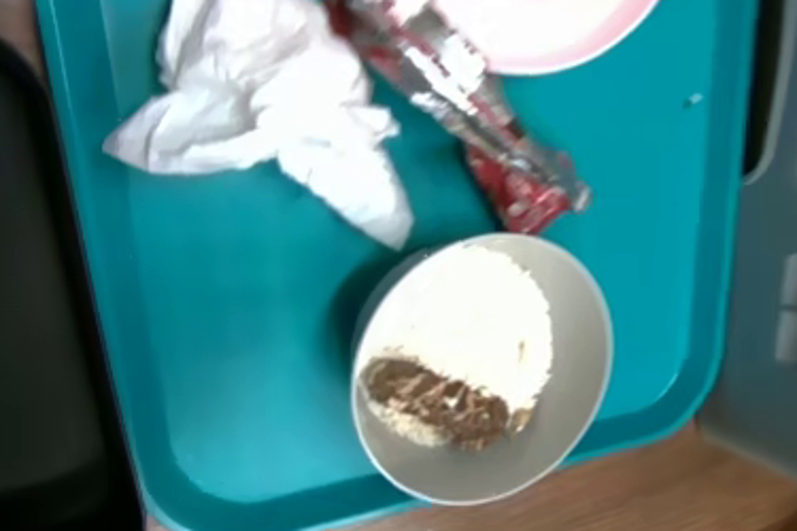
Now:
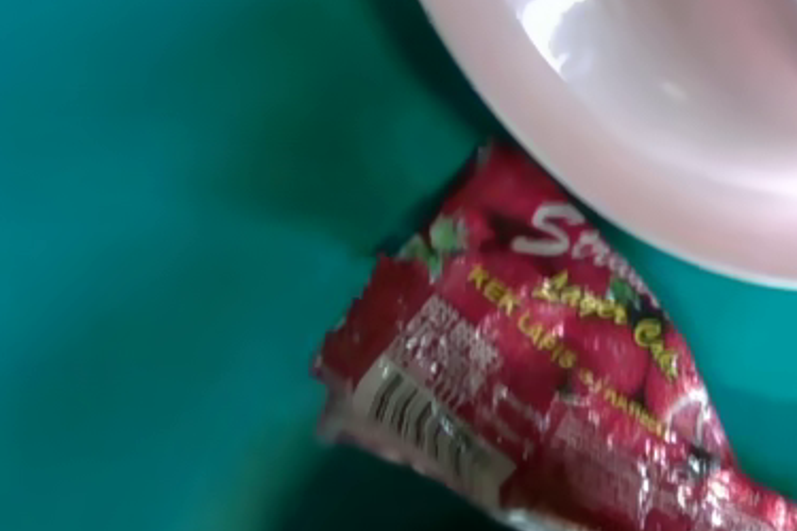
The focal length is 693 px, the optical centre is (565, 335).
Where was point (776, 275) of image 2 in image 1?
[529, 68]
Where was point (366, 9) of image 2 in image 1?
out of view
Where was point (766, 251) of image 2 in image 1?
[521, 60]
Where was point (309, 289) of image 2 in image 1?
hidden
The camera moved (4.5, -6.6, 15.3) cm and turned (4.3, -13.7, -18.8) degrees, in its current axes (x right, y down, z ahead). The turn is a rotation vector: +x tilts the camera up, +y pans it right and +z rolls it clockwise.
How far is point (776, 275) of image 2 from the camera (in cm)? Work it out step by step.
In image 1: (529, 68)
Lens distortion: small
Corrected for the turn = (529, 68) rotated by (-4.3, 13.7, 18.8) degrees = (773, 148)
Disparity in y = 148 - 275 = -127 px
Pixels from centre = 148 - 335 = -187 px
Depth = (focal length * move down - pixels from centre * move ahead) / disparity = (693 * (-6.6) - (-187) * 15.3) / (-127) = (-4573.8 - (-2861.1)) / (-127) = -1712.7 / (-127) = 13.5 cm
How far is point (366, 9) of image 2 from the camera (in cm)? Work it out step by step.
In image 1: out of view, so can't triangulate
Estimated depth ≈ 12.2 cm
